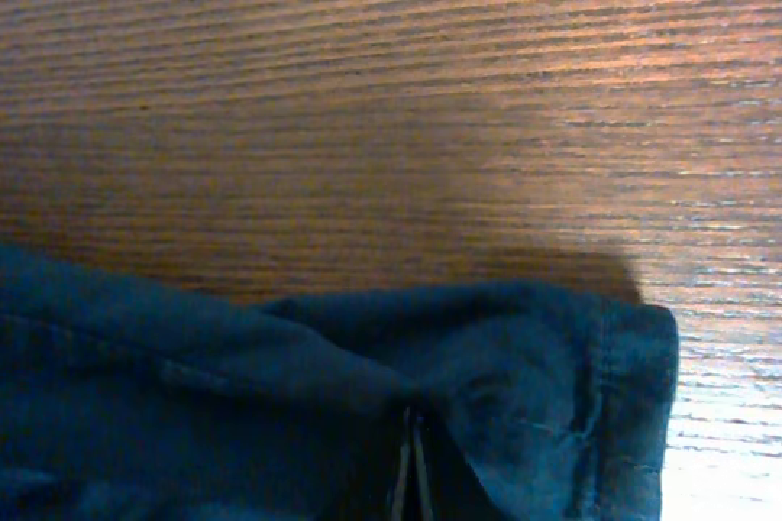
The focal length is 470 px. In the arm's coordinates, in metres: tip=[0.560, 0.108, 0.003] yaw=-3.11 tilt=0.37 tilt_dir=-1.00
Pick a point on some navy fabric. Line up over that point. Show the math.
Navy fabric: pixel (158, 403)
Spot straight below the gripper: (415, 417)
Error right in the picture ≈ -0.062 m
Error up in the picture ≈ -0.002 m
Picture right, in the arm's axes = (cos(yaw), sin(yaw)) = (cos(-3.11), sin(-3.11)) = (-1.000, -0.032)
Picture up, in the arm's axes = (-sin(yaw), cos(yaw)) = (0.032, -1.000)
Move = error right * picture right + error up * picture up = -0.062 * (-1.000, -0.032) + (-0.002) * (0.032, -1.000) = (0.062, 0.004) m
Goal = tip + move = (0.560, 0.108) + (0.062, 0.004) = (0.622, 0.112) m
Length of the move = sqrt(0.062^2 + 0.004^2) = 0.062 m
Lined up to begin with (within 0.02 m)? 0.062 >= 0.02, so no
